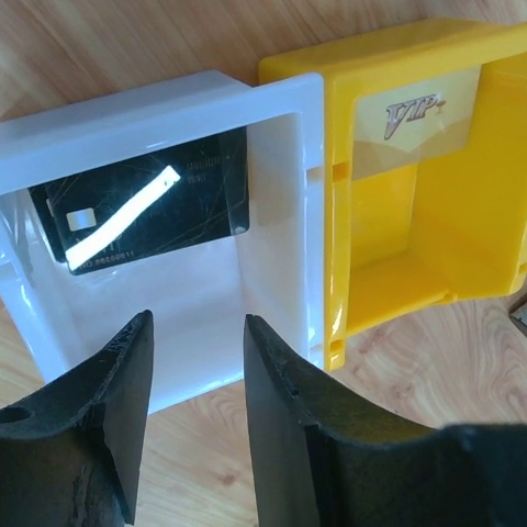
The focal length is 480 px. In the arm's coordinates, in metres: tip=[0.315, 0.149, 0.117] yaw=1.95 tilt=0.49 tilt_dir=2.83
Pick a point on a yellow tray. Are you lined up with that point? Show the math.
Yellow tray: pixel (434, 220)
Going straight down, the gripper lands at: (144, 229)
Offset right in the picture: about 0.181 m
Offset up in the picture: about -0.025 m
Picture right, in the arm's axes = (cos(yaw), sin(yaw)) = (cos(1.95), sin(1.95)) = (-0.370, 0.929)
Picture up, in the arm's axes = (-sin(yaw), cos(yaw)) = (-0.929, -0.370)
Move = offset right * picture right + offset up * picture up = 0.181 * (-0.370, 0.929) + (-0.025) * (-0.929, -0.370) = (-0.044, 0.177) m
New position = tip + move = (0.315, 0.149) + (-0.044, 0.177) = (0.271, 0.326) m
Length of the move = sqrt((-0.044)^2 + 0.177^2) = 0.182 m
Lined up (within 0.02 m)? 0.182 >= 0.02, so no
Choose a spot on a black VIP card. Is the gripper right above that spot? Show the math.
Black VIP card: pixel (156, 203)
Going straight down, the gripper lands at: (144, 229)
Offset right in the picture: about 0.006 m
Offset up in the picture: about 0.012 m
Picture right, in the arm's axes = (cos(yaw), sin(yaw)) = (cos(1.95), sin(1.95)) = (-0.370, 0.929)
Picture up, in the arm's axes = (-sin(yaw), cos(yaw)) = (-0.929, -0.370)
Move = offset right * picture right + offset up * picture up = 0.006 * (-0.370, 0.929) + 0.012 * (-0.929, -0.370) = (-0.013, 0.001) m
New position = tip + move = (0.315, 0.149) + (-0.013, 0.001) = (0.302, 0.150) m
Length of the move = sqrt((-0.013)^2 + 0.001^2) = 0.013 m
Lined up (within 0.02 m)? 0.013 < 0.02, so yes
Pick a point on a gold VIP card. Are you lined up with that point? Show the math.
Gold VIP card: pixel (411, 118)
Going straight down, the gripper lands at: (144, 229)
Offset right in the picture: about 0.127 m
Offset up in the picture: about 0.043 m
Picture right, in the arm's axes = (cos(yaw), sin(yaw)) = (cos(1.95), sin(1.95)) = (-0.370, 0.929)
Picture up, in the arm's axes = (-sin(yaw), cos(yaw)) = (-0.929, -0.370)
Move = offset right * picture right + offset up * picture up = 0.127 * (-0.370, 0.929) + 0.043 * (-0.929, -0.370) = (-0.087, 0.102) m
New position = tip + move = (0.315, 0.149) + (-0.087, 0.102) = (0.228, 0.251) m
Length of the move = sqrt((-0.087)^2 + 0.102^2) = 0.134 m
Lined up (within 0.02 m)? 0.134 >= 0.02, so no
